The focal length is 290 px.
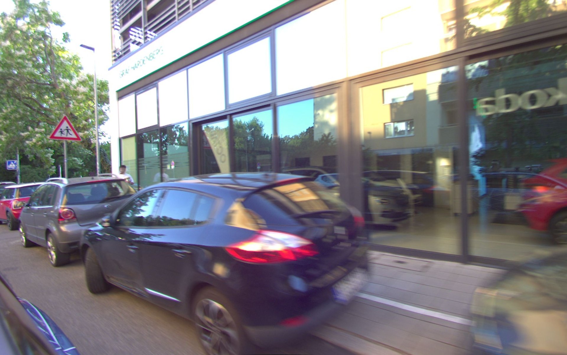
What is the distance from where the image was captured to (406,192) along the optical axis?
4.75 metres

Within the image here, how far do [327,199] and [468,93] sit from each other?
3.02 meters

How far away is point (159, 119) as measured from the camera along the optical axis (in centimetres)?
978

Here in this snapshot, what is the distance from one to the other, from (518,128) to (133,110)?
16.6m

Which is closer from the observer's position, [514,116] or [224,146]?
[224,146]

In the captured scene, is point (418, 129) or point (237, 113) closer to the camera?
point (418, 129)

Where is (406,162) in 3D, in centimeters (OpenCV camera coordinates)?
(207, -21, 477)

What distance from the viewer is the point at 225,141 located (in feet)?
26.8

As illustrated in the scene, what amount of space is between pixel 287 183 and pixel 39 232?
224 inches

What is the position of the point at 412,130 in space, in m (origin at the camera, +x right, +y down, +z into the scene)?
(2.12, -0.71, 4.68)

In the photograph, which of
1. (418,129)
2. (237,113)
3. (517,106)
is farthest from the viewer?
(517,106)

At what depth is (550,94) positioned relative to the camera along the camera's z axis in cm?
1681

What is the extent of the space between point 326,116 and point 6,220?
2439 cm

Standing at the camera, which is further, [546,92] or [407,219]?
[546,92]

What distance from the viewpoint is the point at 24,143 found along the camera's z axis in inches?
828

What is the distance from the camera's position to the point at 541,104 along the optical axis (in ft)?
67.8

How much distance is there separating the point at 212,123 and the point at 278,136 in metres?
2.66

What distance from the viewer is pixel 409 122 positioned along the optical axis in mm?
4639

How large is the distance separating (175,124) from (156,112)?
133cm

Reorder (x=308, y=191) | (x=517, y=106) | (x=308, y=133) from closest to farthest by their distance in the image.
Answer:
1. (x=308, y=191)
2. (x=517, y=106)
3. (x=308, y=133)

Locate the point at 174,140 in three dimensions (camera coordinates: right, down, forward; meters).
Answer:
(-17.24, -5.68, 48.49)

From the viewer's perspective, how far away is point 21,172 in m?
32.1

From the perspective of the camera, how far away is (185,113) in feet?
28.7
